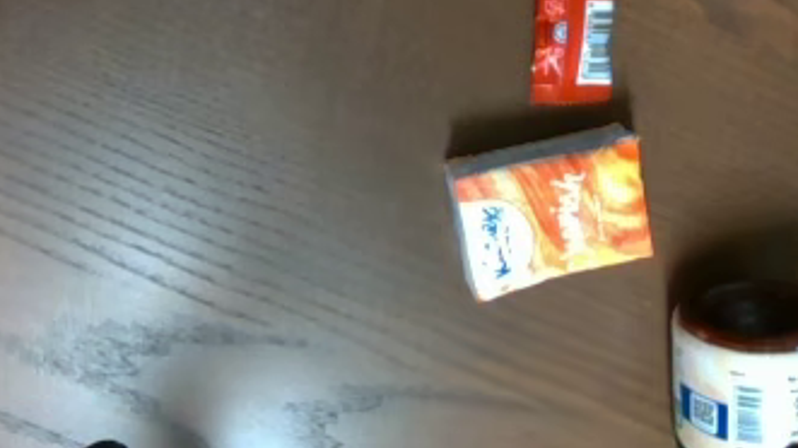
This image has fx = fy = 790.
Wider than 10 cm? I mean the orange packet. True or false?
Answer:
false
